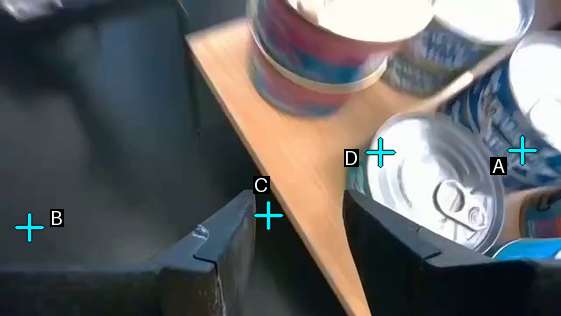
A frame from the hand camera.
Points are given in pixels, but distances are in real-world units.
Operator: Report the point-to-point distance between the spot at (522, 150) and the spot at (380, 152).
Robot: 7.5cm
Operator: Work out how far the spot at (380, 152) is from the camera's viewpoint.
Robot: 16.5cm
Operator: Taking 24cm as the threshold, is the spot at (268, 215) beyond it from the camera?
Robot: Yes
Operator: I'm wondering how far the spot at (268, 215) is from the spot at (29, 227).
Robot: 23.2cm
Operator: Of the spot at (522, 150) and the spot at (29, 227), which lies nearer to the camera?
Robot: The spot at (522, 150)
